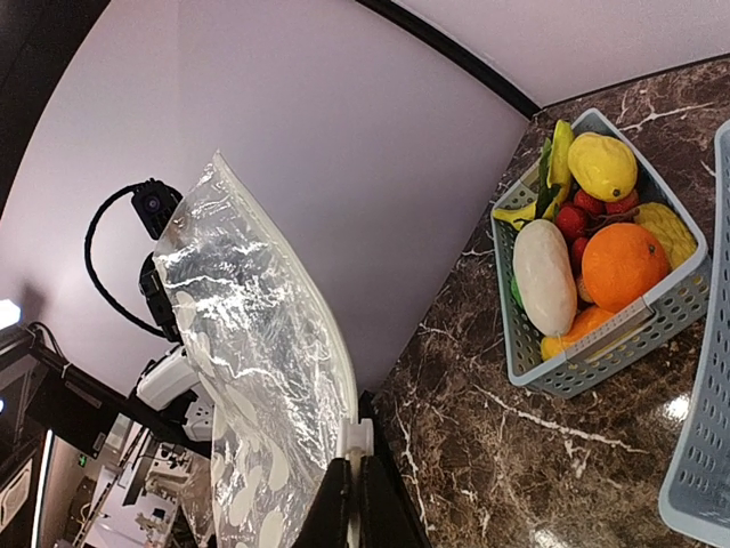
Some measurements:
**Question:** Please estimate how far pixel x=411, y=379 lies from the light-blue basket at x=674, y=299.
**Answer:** 493mm

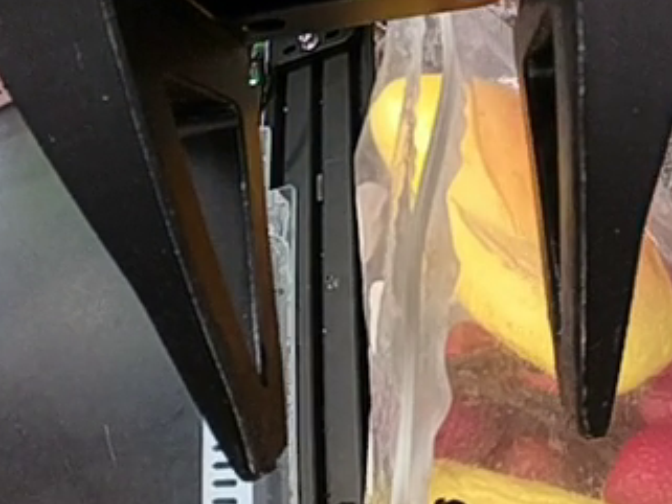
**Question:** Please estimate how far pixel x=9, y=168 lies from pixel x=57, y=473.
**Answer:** 314mm

